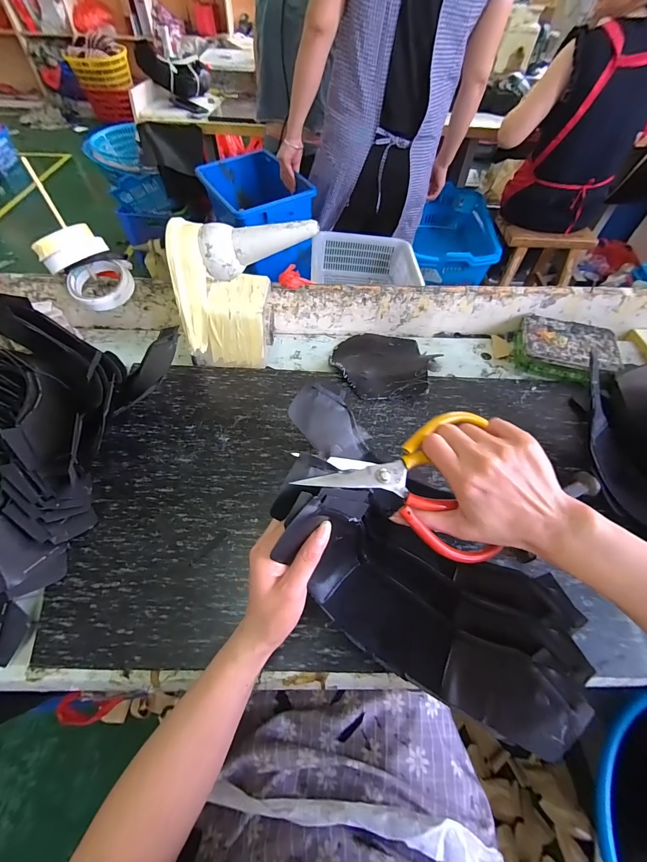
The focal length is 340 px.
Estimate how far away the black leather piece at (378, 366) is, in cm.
57.9
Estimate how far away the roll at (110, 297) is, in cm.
57.5
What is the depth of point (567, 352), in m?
0.591
